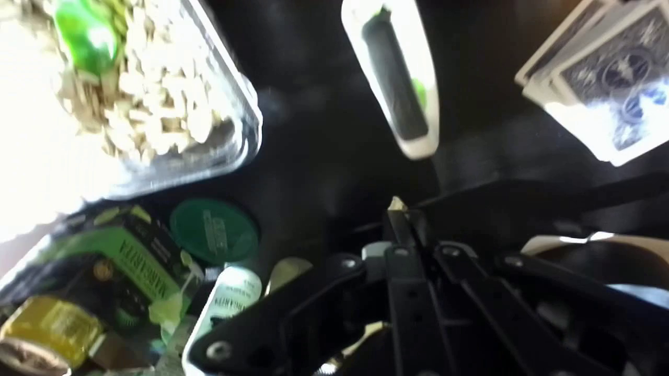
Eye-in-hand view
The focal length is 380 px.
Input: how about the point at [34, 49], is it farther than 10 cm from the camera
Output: yes
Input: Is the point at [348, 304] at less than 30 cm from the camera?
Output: yes
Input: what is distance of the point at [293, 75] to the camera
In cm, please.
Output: 26.9 cm
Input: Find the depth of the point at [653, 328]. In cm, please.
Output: 9.1 cm
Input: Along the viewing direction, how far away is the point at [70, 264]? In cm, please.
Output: 31.2 cm
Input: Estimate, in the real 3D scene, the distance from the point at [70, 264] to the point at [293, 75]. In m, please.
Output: 0.238 m
